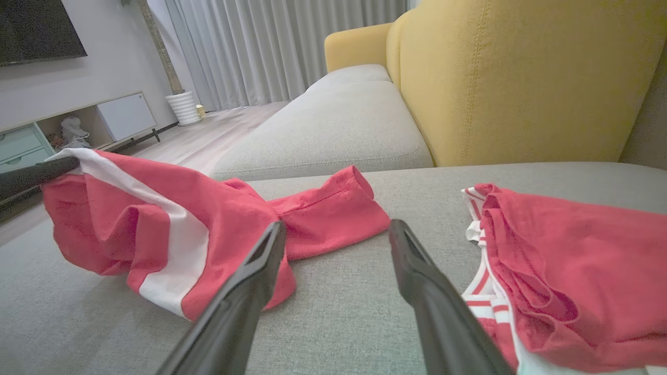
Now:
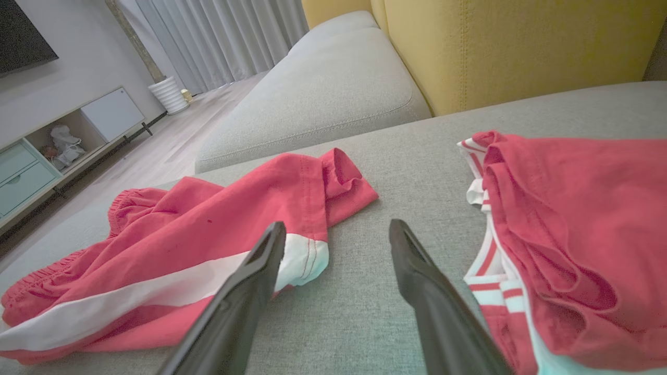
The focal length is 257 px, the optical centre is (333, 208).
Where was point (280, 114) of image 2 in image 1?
[298, 143]
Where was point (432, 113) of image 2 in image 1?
[435, 164]
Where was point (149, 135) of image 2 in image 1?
[156, 141]
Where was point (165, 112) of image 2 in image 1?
[177, 123]
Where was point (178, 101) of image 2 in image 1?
[192, 114]
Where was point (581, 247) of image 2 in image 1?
[554, 277]
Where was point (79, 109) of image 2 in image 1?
[95, 106]
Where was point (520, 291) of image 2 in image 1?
[506, 307]
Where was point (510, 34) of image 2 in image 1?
[509, 108]
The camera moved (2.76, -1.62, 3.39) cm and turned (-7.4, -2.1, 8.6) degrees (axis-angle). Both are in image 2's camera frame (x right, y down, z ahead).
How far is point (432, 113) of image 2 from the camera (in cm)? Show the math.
Same point in image 1: (435, 164)
Lens distortion: small
Corrected for the turn = (435, 164) rotated by (7.4, 2.1, -8.6) degrees = (439, 112)
Parallax in x = 439 - 432 = 7 px, too small to triangulate
Estimated depth ≈ 53.9 cm
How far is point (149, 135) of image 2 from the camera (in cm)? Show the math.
Same point in image 1: (156, 141)
Lens distortion: small
Corrected for the turn = (156, 141) rotated by (7.4, 2.1, -8.6) degrees = (153, 134)
Parallax in x = 153 - 149 = 4 px, too small to triangulate
Estimated depth ≈ 260.4 cm
